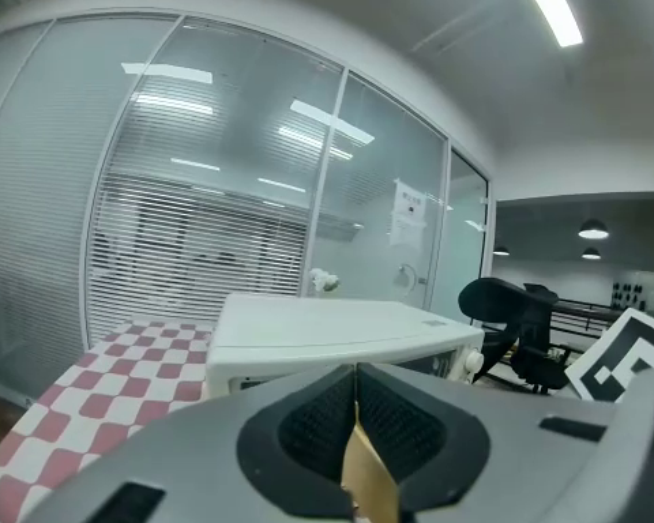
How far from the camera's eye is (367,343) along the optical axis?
22.3cm

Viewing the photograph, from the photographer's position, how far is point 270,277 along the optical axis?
987 mm

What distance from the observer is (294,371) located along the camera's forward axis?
0.562 feet

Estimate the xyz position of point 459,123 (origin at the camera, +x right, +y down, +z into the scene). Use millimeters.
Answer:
(1281, -1378, 1539)

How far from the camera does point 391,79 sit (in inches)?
46.63

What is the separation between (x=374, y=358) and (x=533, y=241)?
5.273m

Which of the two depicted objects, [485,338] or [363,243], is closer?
[485,338]

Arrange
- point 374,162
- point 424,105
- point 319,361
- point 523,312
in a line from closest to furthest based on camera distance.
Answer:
point 319,361, point 523,312, point 374,162, point 424,105

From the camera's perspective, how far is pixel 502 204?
1894 millimetres

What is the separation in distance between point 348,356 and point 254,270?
84.6 cm

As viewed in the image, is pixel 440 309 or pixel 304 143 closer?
pixel 304 143

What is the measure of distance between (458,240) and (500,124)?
184.2cm

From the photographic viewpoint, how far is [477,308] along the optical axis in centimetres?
46.4

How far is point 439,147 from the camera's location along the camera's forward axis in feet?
4.731

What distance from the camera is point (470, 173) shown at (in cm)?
171.2

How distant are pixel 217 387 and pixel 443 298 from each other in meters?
1.820

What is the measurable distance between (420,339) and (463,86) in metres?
2.691

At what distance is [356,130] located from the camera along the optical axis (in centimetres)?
111.3

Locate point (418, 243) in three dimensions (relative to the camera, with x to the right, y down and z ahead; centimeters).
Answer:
(66.7, -13.4, 139.6)

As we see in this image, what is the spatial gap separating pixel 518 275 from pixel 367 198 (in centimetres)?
457.3

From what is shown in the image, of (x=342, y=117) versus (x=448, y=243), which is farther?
(x=448, y=243)

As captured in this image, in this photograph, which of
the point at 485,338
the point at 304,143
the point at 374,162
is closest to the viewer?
the point at 485,338

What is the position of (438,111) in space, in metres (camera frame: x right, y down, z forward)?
(0.951, -1.340, 1.402)
